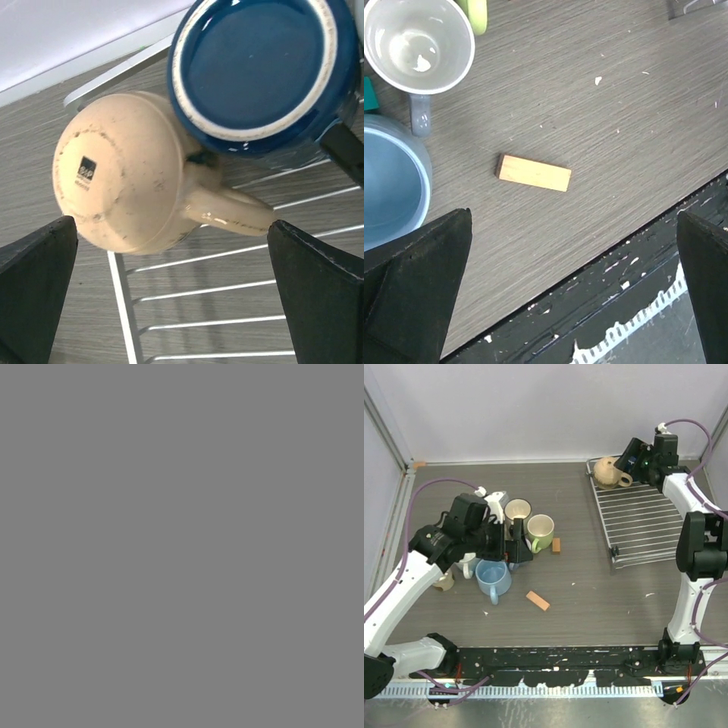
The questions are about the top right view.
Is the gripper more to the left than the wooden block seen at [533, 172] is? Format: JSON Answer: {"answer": false}
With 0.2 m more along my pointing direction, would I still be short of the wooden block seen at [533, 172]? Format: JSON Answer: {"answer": false}
